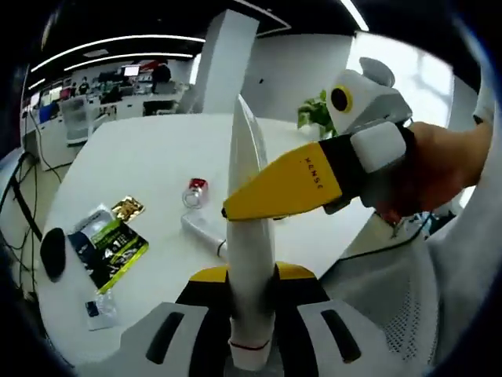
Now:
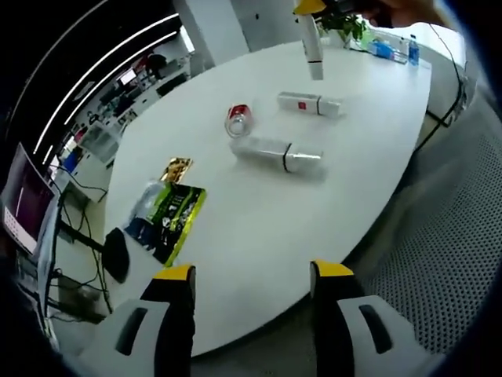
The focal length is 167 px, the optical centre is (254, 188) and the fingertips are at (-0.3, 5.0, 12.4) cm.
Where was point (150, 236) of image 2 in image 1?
[90, 257]
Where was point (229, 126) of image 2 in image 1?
[185, 195]
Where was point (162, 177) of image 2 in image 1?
[115, 207]
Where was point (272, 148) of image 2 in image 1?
[213, 235]
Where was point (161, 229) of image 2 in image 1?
[102, 256]
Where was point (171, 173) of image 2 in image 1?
[123, 209]
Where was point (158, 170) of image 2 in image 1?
[113, 199]
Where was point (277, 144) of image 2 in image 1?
[220, 230]
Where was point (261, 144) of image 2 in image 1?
[207, 225]
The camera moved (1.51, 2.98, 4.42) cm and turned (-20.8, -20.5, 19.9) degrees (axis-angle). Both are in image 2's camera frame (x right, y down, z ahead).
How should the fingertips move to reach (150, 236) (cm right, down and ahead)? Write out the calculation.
Match in image 1: (90, 257)
Lens distortion: too large to triangulate
Depth by eye ≈ 20.2 cm
Right of the camera ≈ -15.2 cm
Down from the camera ≈ 7.0 cm
Offset = (right, down, depth) - fingertips = (-15.2, 7.0, 20.2) - (-0.3, 5.0, 12.4) = (-14.9, 2.0, 7.8) cm
Between the fingers? no
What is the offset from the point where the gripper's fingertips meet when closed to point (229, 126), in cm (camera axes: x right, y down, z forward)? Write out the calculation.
Match in image 1: (185, 195)
Lens distortion: too large to triangulate
Depth by eye ≈ 25.9 cm
Right of the camera ≈ -4.1 cm
Down from the camera ≈ -10.2 cm
Offset = (right, down, depth) - fingertips = (-4.1, -10.2, 25.9) - (-0.3, 5.0, 12.4) = (-3.8, -15.2, 13.5) cm
Between the fingers? no
